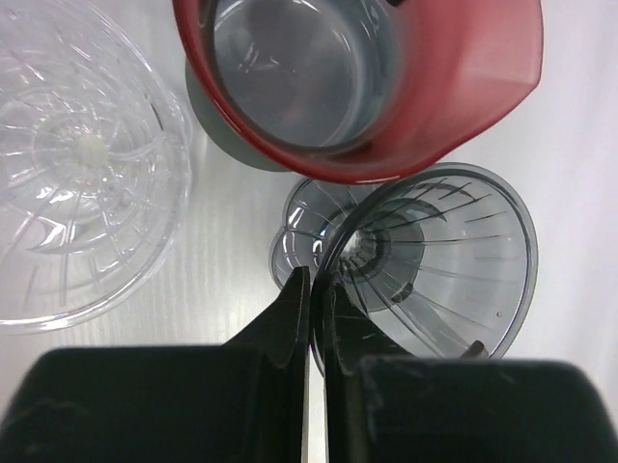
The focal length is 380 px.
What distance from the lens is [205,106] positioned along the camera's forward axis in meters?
0.182

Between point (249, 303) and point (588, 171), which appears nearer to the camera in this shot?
point (249, 303)

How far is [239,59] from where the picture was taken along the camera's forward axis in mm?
185

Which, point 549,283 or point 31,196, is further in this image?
point 549,283

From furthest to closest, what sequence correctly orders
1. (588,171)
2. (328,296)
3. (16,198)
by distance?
1. (588,171)
2. (16,198)
3. (328,296)

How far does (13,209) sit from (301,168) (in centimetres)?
16.7

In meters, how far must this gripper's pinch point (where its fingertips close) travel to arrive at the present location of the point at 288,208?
0.069

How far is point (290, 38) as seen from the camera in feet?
0.614

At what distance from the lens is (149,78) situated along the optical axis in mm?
178

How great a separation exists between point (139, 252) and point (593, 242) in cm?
29.6

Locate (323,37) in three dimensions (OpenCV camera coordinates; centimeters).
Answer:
(0.5, -9.9, 19.1)

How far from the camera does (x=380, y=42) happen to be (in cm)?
19.1

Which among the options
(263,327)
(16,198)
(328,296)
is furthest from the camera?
(16,198)

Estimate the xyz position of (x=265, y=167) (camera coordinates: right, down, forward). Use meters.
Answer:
(-0.026, -0.034, 0.198)

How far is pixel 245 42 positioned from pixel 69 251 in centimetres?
13.7

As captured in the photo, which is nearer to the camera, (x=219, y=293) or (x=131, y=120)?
(x=131, y=120)

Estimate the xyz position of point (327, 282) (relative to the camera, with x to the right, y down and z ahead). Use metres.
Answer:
(0.005, 0.016, 0.123)

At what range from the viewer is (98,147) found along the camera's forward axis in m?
0.181

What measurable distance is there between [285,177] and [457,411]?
182 millimetres

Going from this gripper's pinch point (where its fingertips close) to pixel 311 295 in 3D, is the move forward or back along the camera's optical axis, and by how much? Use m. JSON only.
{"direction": "back", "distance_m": 0.035}

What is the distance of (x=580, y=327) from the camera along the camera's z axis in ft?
0.923

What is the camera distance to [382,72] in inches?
7.54

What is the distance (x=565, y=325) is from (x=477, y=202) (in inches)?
6.76

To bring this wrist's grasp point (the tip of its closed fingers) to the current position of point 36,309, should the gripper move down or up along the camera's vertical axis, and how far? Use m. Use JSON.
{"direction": "down", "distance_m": 0.021}

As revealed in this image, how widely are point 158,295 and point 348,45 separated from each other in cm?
16.7

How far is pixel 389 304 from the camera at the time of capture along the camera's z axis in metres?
0.200

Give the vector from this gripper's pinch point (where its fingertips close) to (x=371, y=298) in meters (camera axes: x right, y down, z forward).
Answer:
(0.029, 0.016, 0.051)
